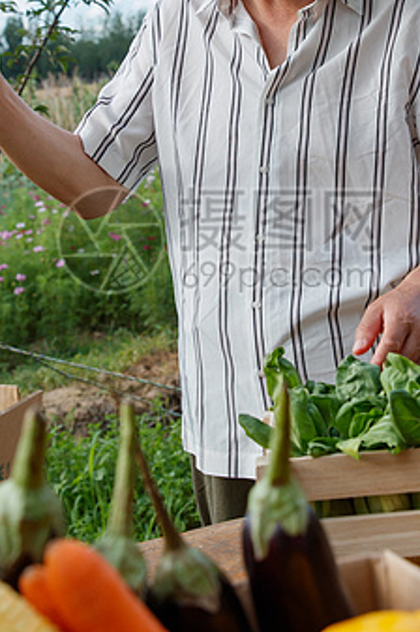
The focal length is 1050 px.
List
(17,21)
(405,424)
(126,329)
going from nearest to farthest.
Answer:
(405,424)
(17,21)
(126,329)

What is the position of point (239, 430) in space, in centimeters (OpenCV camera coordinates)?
(6, 25, 229)

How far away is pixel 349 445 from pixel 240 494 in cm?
100

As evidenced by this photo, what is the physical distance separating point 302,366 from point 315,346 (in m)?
0.05

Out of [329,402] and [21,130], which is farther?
[21,130]

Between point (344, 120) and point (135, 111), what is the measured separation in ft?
1.70

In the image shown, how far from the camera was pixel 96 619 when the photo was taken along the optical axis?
2.25ft

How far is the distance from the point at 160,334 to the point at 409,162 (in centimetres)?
406

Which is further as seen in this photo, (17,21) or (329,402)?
(17,21)

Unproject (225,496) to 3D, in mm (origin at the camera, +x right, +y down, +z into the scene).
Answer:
(35, 394, 2337)

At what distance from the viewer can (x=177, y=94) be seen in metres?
2.35

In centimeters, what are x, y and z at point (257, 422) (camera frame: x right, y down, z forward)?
(6, 14, 142)

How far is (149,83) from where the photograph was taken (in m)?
2.42

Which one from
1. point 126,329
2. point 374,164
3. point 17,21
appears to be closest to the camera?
point 374,164

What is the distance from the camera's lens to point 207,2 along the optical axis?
2343 millimetres

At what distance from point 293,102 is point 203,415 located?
2.36 feet

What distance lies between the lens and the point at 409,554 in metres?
1.36

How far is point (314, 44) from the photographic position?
2.20 meters

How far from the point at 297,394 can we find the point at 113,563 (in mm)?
729

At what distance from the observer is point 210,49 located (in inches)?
91.3

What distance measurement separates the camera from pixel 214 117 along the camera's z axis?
2.29 metres

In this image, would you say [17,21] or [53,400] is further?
[53,400]

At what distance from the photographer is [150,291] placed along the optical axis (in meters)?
6.44
